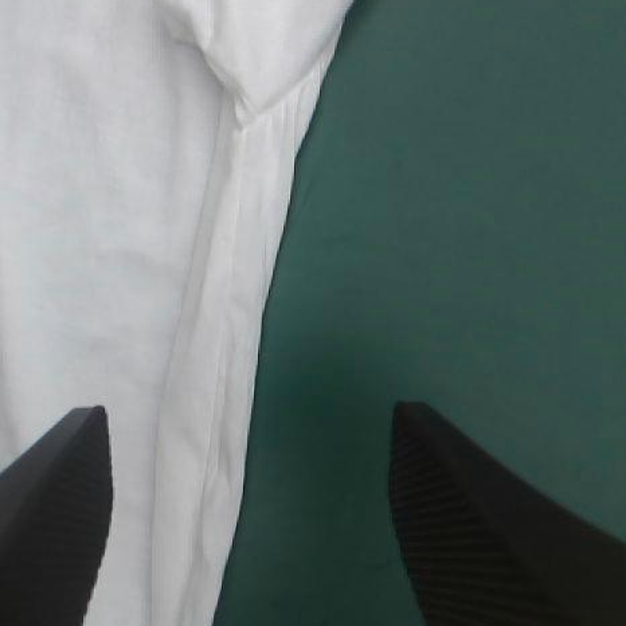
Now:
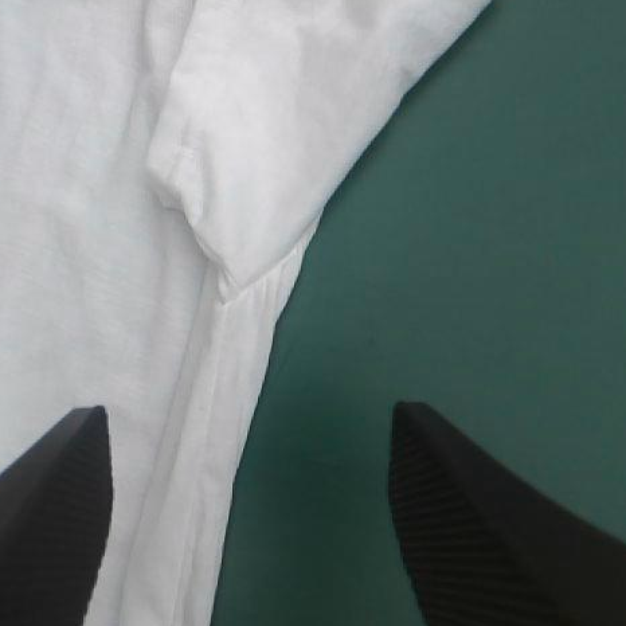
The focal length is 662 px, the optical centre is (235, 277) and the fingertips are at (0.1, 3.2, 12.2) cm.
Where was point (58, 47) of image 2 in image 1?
out of view
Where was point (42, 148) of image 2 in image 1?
out of view
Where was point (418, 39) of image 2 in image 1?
out of view
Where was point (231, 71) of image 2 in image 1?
out of view
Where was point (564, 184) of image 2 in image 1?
out of view
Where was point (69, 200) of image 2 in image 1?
[76, 46]
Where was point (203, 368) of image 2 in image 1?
[225, 197]
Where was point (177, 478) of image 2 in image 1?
[205, 314]
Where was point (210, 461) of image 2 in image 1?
[237, 290]
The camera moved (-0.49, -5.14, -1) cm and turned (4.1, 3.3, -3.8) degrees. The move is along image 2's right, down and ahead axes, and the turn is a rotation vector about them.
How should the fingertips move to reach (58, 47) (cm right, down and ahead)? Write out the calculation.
Same point in image 1: out of view, so can't triangulate
Depth by eye ~ 31.8 cm
Right of the camera = (x - centre x) * depth / focal length = (58 - 235) * 31.8 / 662 = -8.5 cm
Down from the camera = (y - centre y) * depth / focal length = (47 - 277) * 31.8 / 662 = -11.0 cm
From the fingertips = (right, down, depth) - fingertips = (-8.5, -11.0, 31.8) - (0.1, 3.2, 12.2) = (-8.6, -14.2, 19.6) cm
Would closing now pinch that exact spot? no
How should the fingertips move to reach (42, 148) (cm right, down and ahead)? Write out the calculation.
Same point in image 1: out of view, so can't triangulate
Depth by eye ~ 31.6 cm
Right of the camera = (x - centre x) * depth / focal length = (42 - 235) * 31.6 / 662 = -9.2 cm
Down from the camera = (y - centre y) * depth / focal length = (148 - 277) * 31.6 / 662 = -6.2 cm
From the fingertips = (right, down, depth) - fingertips = (-9.2, -6.2, 31.6) - (0.1, 3.2, 12.2) = (-9.3, -9.4, 19.4) cm
Would closing now pinch that exact spot? no
